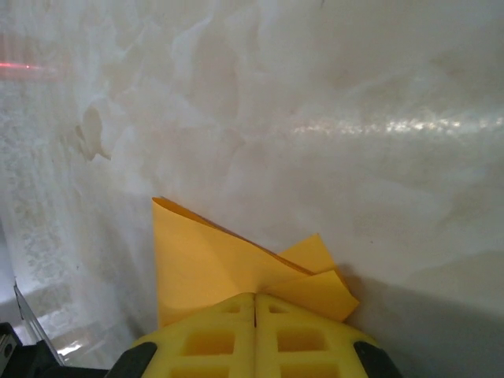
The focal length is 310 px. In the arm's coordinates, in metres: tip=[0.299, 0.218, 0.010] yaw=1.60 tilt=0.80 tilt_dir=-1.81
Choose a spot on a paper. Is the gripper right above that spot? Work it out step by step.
Paper: pixel (207, 265)
Going straight down, the gripper lands at: (259, 306)
Error right in the image ≈ -0.023 m
Error up in the image ≈ 0.006 m
Image right, in the arm's axes = (cos(yaw), sin(yaw)) = (cos(1.60), sin(1.60)) = (-0.029, 1.000)
Image up, in the arm's axes = (-sin(yaw), cos(yaw)) = (-1.000, -0.029)
Move = error right * image right + error up * image up = -0.023 * (-0.029, 1.000) + 0.006 * (-1.000, -0.029) = (-0.005, -0.023) m
Target = tip + move = (0.299, 0.218) + (-0.005, -0.023) = (0.294, 0.195) m
Distance to move = sqrt((-0.005)^2 + (-0.023)^2) = 0.024 m
Lined up (within 0.02 m)? 0.024 >= 0.02, so no
